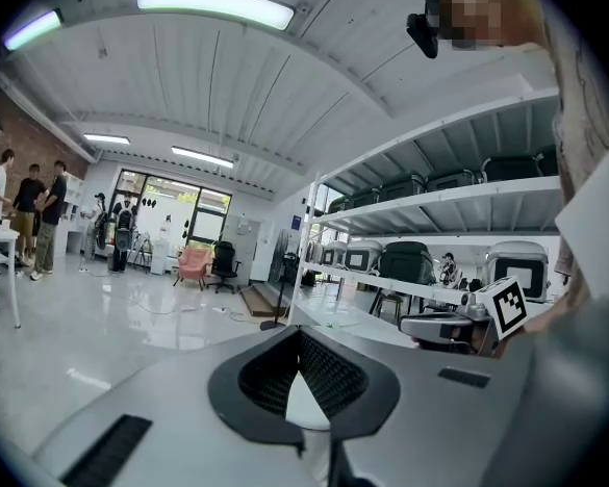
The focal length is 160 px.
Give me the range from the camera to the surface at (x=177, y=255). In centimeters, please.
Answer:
348.8 cm
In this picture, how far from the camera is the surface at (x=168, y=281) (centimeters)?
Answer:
271.6 cm
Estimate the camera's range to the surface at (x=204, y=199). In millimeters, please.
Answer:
3886 mm
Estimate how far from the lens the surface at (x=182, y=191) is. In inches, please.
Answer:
140.6 in
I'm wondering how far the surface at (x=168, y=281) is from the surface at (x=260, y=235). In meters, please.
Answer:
2.593 m
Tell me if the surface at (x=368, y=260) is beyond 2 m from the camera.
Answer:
No
